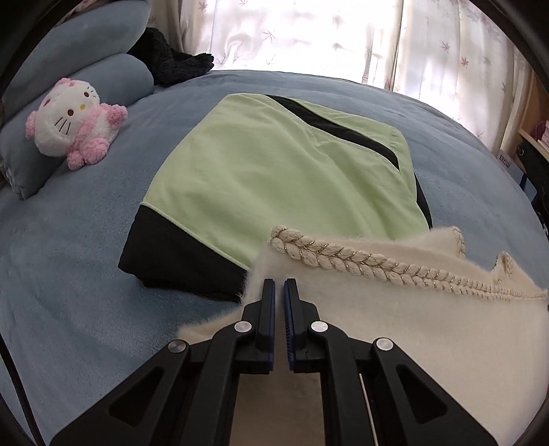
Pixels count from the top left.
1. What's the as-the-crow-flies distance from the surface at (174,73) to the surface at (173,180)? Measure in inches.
29.9 in
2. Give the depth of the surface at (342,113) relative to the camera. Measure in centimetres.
27.9 cm
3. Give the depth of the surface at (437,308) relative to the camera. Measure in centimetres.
11.9 cm
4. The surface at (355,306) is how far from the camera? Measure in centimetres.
12.1 cm
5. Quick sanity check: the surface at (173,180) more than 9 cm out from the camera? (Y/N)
Y
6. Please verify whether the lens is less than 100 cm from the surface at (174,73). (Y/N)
Y
